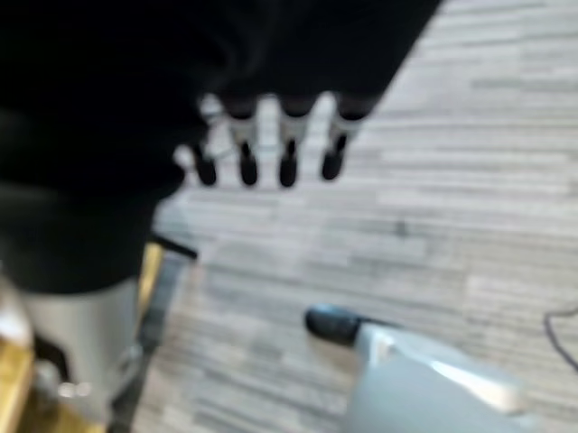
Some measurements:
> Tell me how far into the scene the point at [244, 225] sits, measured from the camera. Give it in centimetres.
72.1 cm.
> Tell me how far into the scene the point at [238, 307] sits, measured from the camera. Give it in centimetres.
65.5 cm.
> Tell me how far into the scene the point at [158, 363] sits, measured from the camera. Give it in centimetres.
67.9 cm.
